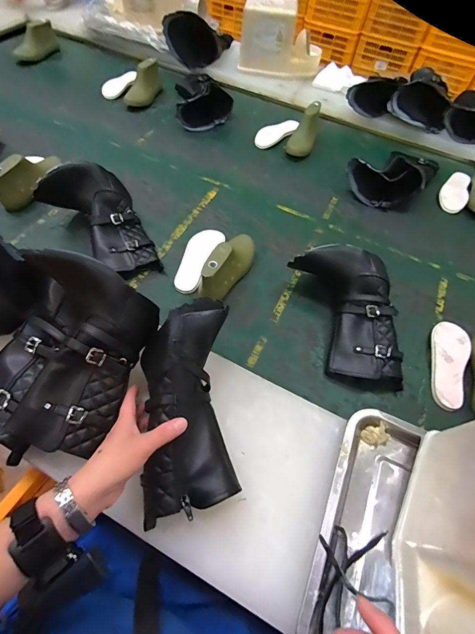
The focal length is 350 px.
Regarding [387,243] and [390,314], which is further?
[387,243]

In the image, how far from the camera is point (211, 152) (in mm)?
902

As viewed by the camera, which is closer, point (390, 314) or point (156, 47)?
point (390, 314)

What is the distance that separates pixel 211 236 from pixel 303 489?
492 millimetres

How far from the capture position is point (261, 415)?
485 millimetres

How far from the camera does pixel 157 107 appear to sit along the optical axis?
1.00 meters

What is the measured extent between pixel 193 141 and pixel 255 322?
58.5cm

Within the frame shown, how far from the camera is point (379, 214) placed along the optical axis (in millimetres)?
822

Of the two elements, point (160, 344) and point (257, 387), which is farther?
point (257, 387)

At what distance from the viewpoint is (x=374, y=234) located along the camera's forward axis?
0.78 metres

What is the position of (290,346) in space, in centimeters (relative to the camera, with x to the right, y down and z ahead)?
(9.1, 5.1, 60.6)

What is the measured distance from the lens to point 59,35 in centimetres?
113.1

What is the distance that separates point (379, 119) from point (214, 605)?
1.12m

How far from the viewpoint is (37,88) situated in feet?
3.23

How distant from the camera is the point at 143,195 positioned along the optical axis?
783 mm

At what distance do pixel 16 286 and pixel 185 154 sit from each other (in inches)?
22.22

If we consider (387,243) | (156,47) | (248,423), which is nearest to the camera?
(248,423)

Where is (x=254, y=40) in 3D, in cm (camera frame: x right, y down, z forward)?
(4.9, -80.3, 99.8)

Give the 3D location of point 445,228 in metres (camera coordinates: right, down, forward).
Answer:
(0.478, -0.204, 0.815)

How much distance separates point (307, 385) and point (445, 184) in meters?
0.70

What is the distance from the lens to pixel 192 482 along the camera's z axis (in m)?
0.38

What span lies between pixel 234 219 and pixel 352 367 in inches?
15.95

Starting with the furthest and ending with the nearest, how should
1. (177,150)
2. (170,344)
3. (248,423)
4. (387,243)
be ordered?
(177,150) > (387,243) > (248,423) > (170,344)
